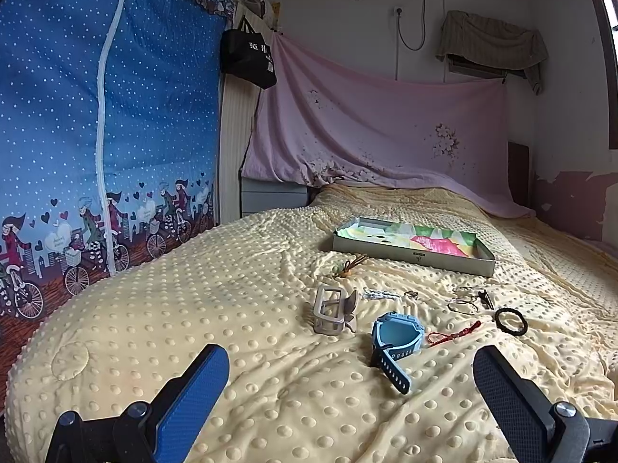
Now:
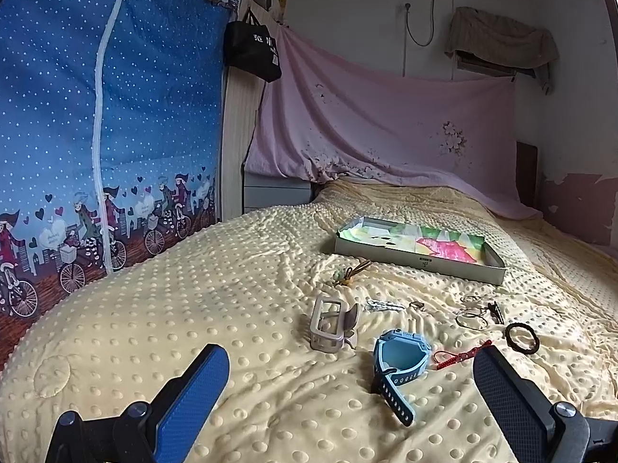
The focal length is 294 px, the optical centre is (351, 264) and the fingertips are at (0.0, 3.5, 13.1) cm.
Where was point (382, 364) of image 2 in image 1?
[380, 341]
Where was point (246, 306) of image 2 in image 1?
[253, 297]
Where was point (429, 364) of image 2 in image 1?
[423, 344]
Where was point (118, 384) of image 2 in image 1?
[136, 366]
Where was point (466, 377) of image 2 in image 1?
[458, 352]
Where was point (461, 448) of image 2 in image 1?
[455, 412]
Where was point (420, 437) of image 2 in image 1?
[416, 402]
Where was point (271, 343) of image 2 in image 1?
[278, 327]
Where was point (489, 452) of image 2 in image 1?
[480, 416]
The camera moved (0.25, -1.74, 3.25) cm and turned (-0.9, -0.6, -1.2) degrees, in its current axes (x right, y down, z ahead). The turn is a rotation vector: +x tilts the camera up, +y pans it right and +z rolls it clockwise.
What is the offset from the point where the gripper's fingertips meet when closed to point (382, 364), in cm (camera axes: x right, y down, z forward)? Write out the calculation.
Match in image 1: (380, 341)
Lens distortion: too large to triangulate
Depth ~ 25.5 cm
Right of the camera ~ 2.8 cm
Down from the camera ~ 9.1 cm
Offset = (right, down, depth) - fingertips = (2.8, 9.1, 25.5) - (0.0, 3.5, 13.1) = (2.8, 5.6, 12.4) cm
Would closing now pinch that exact spot? no
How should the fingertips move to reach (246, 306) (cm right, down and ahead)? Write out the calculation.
Match in image 1: (253, 297)
Lens distortion: too large to triangulate
Depth ~ 34.1 cm
Right of the camera ~ -12.8 cm
Down from the camera ~ 5.2 cm
Offset = (right, down, depth) - fingertips = (-12.8, 5.2, 34.1) - (0.0, 3.5, 13.1) = (-12.8, 1.7, 21.0) cm
Would closing now pinch that exact spot? no
